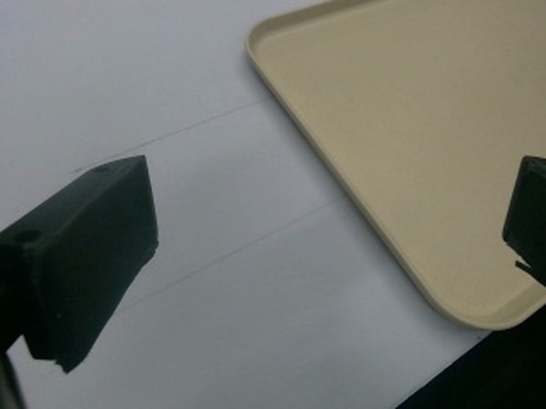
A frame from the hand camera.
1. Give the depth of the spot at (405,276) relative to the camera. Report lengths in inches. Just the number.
8.5
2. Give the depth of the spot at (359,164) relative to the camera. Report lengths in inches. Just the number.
9.8
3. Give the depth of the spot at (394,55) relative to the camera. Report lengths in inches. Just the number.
11.5
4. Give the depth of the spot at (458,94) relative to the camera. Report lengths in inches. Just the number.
10.7
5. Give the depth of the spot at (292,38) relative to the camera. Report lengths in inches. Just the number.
12.0
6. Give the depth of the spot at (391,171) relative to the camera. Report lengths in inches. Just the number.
9.7
